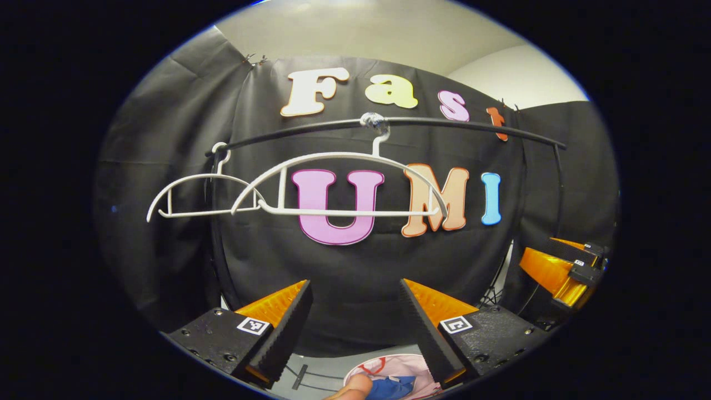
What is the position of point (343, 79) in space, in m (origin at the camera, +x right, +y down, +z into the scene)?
(-0.047, -0.580, 0.570)

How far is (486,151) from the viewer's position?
624 mm

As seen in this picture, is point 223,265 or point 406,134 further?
point 406,134

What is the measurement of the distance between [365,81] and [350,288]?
0.942m

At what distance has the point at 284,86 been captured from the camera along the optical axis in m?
0.546

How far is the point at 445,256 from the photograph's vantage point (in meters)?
0.636

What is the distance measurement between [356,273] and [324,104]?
2.349ft

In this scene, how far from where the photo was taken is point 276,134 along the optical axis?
0.283 meters

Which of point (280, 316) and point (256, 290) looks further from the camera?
point (256, 290)

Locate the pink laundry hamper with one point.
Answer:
[401, 367]

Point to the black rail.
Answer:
(445, 123)

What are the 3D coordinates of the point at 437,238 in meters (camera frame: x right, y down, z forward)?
(0.325, 0.159, 0.628)

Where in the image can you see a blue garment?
[392,388]

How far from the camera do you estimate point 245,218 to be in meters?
0.535

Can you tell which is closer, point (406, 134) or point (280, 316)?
point (280, 316)

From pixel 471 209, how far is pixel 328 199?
1.932 feet

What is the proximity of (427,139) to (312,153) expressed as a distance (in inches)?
17.09

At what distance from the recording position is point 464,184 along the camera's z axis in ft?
2.019

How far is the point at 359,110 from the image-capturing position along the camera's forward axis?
1.912 feet

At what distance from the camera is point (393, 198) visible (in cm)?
60.7
